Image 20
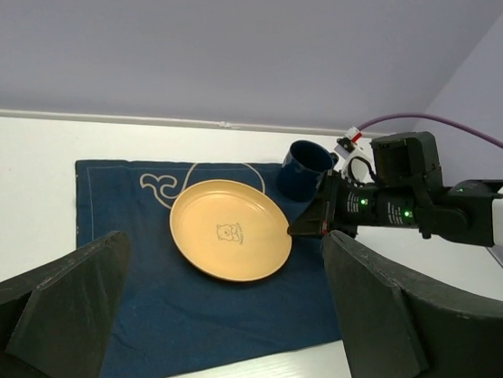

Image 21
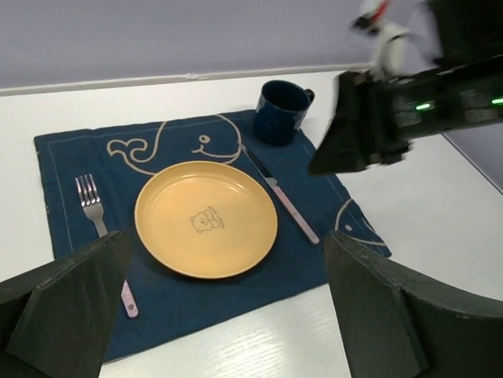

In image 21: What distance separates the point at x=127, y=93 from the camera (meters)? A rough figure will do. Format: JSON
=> {"value_m": 0.65}
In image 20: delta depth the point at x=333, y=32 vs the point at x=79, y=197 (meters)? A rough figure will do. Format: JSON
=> {"value_m": 0.19}
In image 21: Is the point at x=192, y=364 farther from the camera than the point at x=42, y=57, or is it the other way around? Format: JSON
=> {"value": "point at x=42, y=57"}
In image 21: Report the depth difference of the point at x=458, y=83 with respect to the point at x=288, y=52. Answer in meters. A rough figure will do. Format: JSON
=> {"value_m": -0.52}
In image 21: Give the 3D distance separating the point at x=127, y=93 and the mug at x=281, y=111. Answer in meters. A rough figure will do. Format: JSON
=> {"value_m": 0.29}
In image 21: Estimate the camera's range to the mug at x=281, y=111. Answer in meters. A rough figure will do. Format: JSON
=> {"value_m": 0.59}
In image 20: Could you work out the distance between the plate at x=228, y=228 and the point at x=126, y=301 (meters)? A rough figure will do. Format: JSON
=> {"value_m": 0.20}
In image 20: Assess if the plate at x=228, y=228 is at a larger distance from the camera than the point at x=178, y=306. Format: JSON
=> {"value": true}
